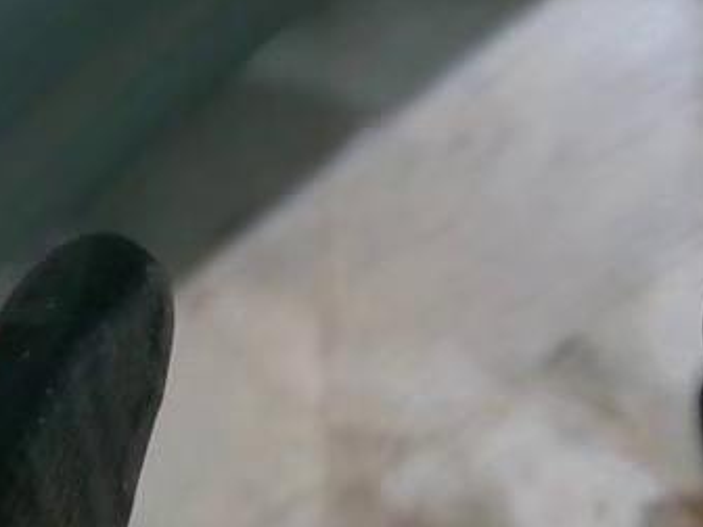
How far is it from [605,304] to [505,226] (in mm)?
96

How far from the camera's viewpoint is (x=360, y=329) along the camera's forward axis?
698mm

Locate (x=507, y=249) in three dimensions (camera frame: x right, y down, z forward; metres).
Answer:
(0.120, -0.011, 0.661)

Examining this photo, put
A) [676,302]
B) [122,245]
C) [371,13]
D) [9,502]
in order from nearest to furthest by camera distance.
[9,502], [122,245], [676,302], [371,13]

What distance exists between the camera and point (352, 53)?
0.730 meters

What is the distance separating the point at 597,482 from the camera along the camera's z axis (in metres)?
0.644

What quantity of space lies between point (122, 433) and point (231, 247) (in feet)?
2.174

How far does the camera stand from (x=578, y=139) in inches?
25.48

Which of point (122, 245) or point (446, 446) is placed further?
point (446, 446)

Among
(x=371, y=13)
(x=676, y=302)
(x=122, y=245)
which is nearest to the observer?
(x=122, y=245)

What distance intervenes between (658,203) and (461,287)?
16.1cm

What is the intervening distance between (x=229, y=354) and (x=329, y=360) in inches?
3.56

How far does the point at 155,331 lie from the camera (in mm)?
98

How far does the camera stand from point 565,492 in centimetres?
65.1

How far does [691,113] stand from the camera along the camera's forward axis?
0.621m

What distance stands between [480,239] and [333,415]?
186 millimetres

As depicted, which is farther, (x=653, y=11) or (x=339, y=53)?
(x=339, y=53)

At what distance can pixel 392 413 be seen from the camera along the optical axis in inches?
27.16

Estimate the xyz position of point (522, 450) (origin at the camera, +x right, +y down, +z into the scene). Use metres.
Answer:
(0.130, 0.143, 0.660)

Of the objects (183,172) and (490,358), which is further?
(183,172)

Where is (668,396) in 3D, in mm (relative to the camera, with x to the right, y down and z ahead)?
(233, 98, 627)

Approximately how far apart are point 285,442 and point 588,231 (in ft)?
0.982

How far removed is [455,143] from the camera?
2.238ft
